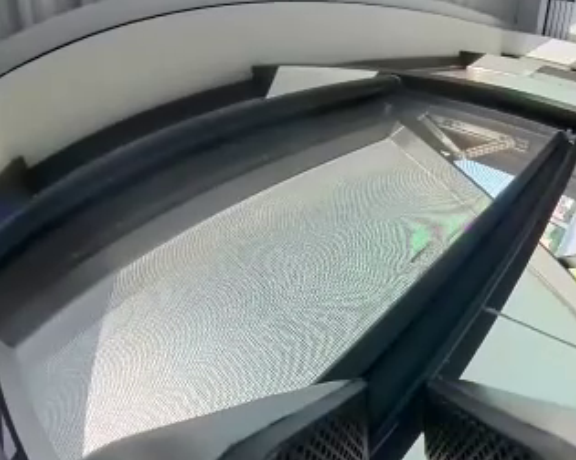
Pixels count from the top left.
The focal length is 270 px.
So how far is the point at x=304, y=46 from the point at x=337, y=240?
(1) 12cm
(2) 51cm
(3) 108cm
(4) 24cm
Answer: (3)
Looking at this photo, would you say the point at x=304, y=46 is nearer to the camera than the point at x=373, y=212?
(1) No
(2) Yes
Answer: (1)
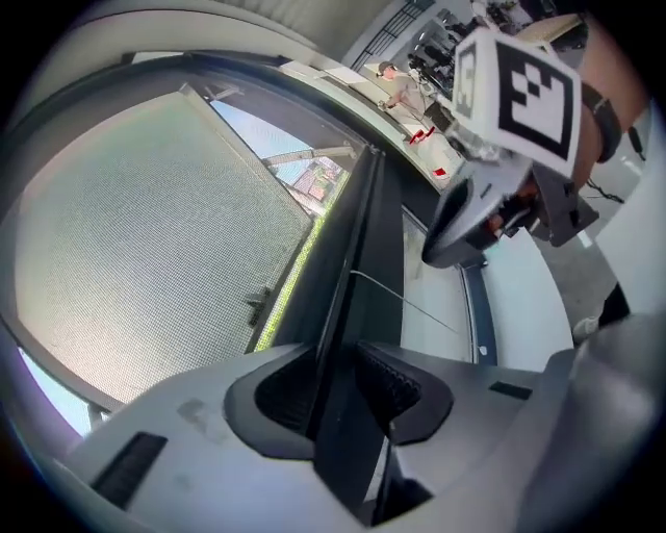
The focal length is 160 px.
So how far is the point at x=370, y=331 from the point at x=290, y=265?
(1) 44cm
(2) 25cm
Answer: (1)
Looking at this photo, would you say the point at x=370, y=331 is nearer to the camera than the point at x=290, y=265?
(1) Yes
(2) No
Answer: (1)
